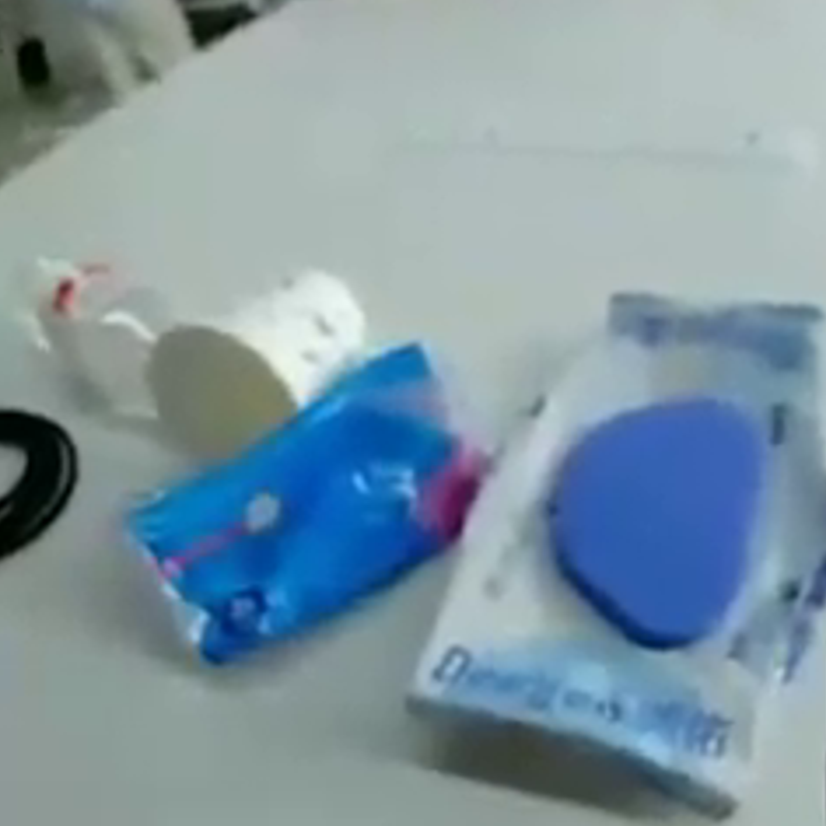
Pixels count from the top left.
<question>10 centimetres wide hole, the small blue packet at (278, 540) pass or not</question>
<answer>Yep</answer>
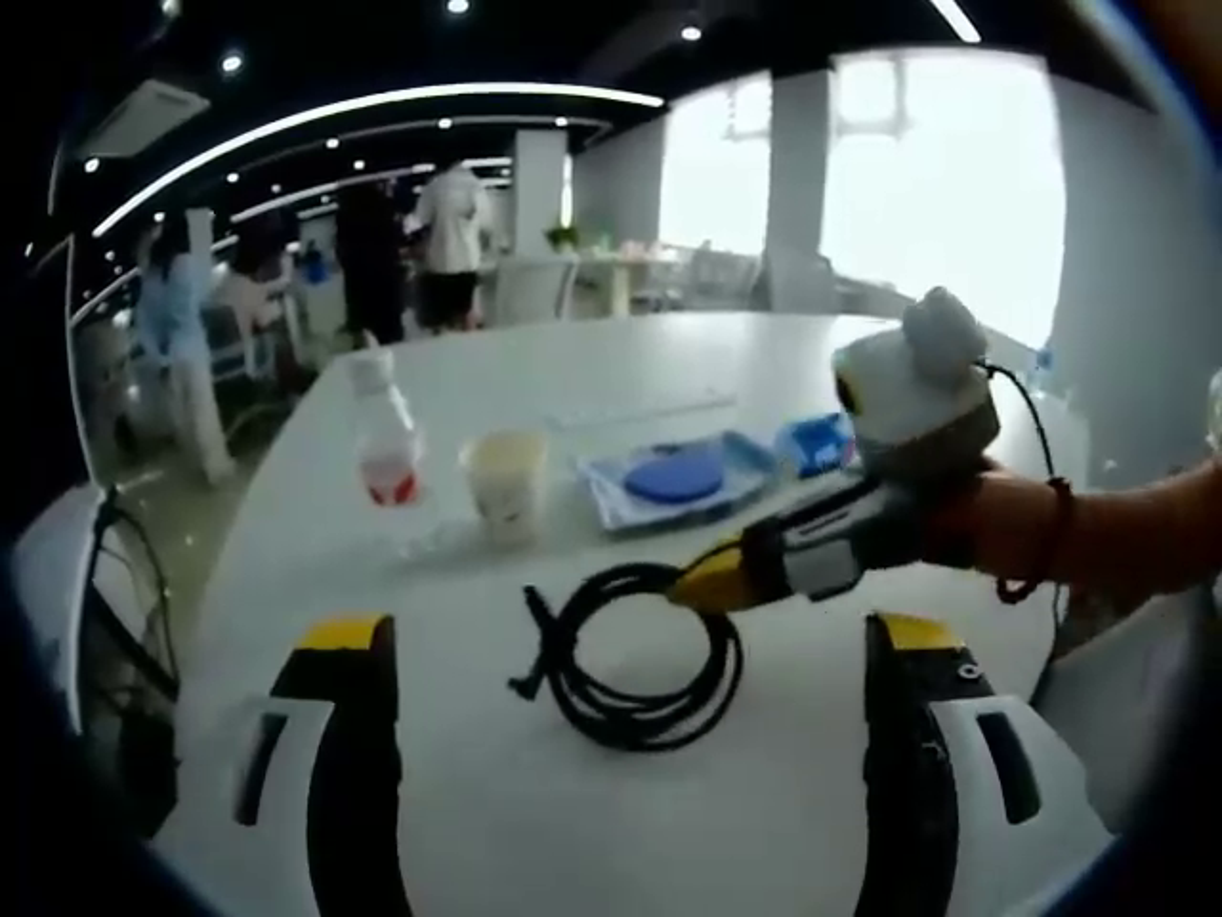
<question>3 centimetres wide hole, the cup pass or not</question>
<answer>Nope</answer>
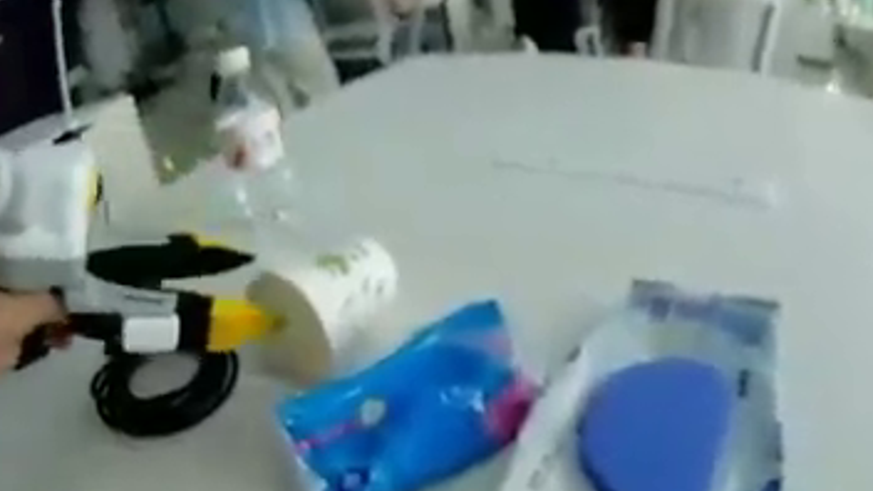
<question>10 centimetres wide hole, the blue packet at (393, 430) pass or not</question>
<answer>Yep</answer>
